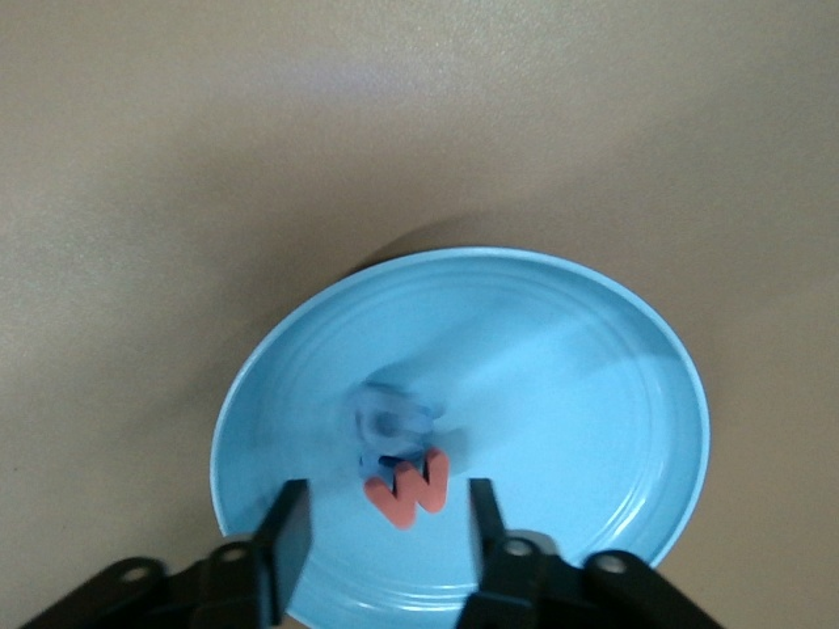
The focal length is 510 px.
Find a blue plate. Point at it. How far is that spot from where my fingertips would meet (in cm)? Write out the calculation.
Where the fingertips would meet: pixel (389, 501), depth ≈ 16.4 cm
Blue plate: pixel (564, 387), depth ≈ 21.1 cm
Ahead = object depth − fingertip depth = 21.1 − 16.4 = 4.7 cm
Right of the fingertips ≈ 7.0 cm
Down from the fingertips ≈ -3.0 cm
Straight-line distance = √(ahead² + right² + down²) = √(4.7² + 7.0² + (-3.0)²) = 8.9 cm
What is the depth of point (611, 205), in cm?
18.9
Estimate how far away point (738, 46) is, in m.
0.171
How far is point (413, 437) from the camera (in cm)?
20.9
